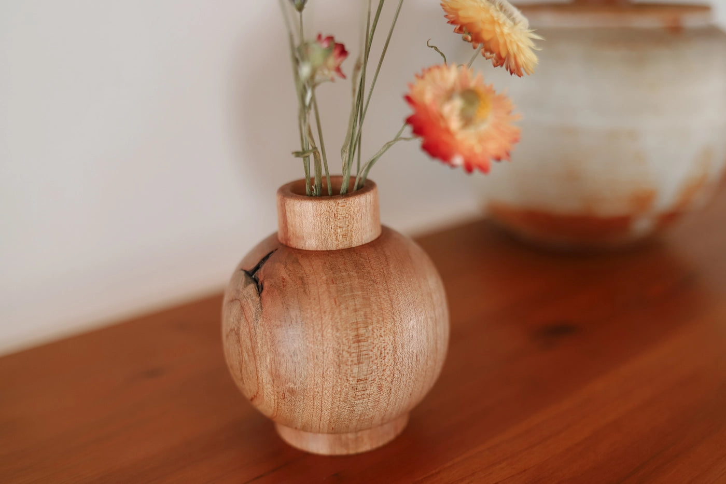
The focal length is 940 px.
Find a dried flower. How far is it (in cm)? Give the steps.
Position in the image: (461, 118)
Edge pixels: (416, 80), (507, 157)
Apparent size = sqrt((507 - 416)**2 + (157 - 80)**2) = 119 px
Actual size ~ 4.3 cm
Depth = focal length * actual size / apparent size = 940 * 4.3 / 119 = 34.0 cm
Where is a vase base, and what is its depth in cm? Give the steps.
Position in the image: (343, 440)
Edge pixels: (285, 441), (403, 429)
Apparent size = sqrt((403 - 285)**2 + (441 - 429)**2) = 119 px
Actual size ~ 5.2 cm
Depth = focal length * actual size / apparent size = 940 * 5.2 / 119 = 41.1 cm
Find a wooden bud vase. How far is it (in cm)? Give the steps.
Position in the image: (335, 322)
Edge pixels: (335, 179), (342, 453)
Apparent size = sqrt((342 - 335)**2 + (453 - 179)**2) = 274 px
Actual size ~ 11.1 cm
Depth = focal length * actual size / apparent size = 940 * 11.1 / 274 = 38.1 cm
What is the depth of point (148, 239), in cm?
52.2
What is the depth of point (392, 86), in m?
0.60
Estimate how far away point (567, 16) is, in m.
0.55
